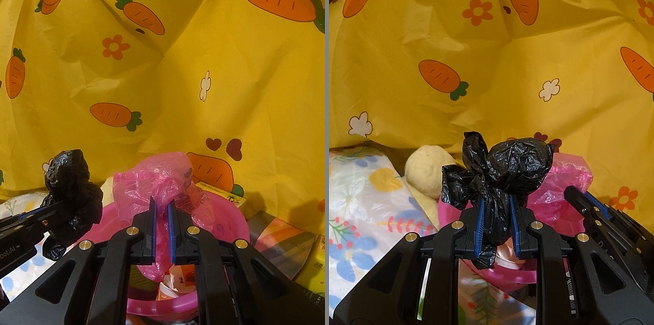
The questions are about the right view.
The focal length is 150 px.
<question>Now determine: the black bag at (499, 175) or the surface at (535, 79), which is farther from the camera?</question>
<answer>surface at (535, 79)</answer>
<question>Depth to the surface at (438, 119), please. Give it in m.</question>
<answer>0.445</answer>
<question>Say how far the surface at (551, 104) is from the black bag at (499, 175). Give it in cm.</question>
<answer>31.4</answer>
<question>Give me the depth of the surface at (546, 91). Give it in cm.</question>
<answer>34.6</answer>
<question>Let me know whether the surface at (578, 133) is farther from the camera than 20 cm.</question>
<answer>Yes</answer>
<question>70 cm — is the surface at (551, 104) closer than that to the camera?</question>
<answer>Yes</answer>
